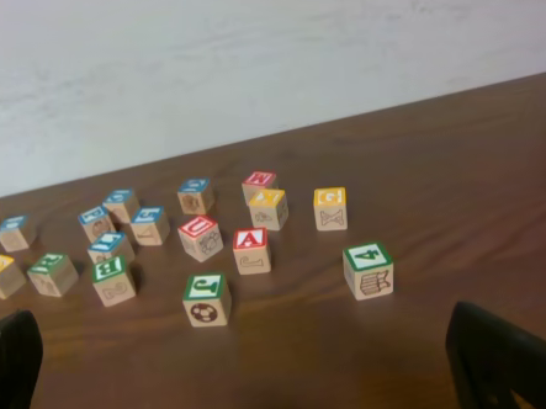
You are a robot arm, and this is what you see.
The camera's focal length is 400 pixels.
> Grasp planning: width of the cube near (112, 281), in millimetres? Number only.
32
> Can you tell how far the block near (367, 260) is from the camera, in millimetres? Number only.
305
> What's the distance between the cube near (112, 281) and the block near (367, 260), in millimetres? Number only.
217
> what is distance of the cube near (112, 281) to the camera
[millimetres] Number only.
354
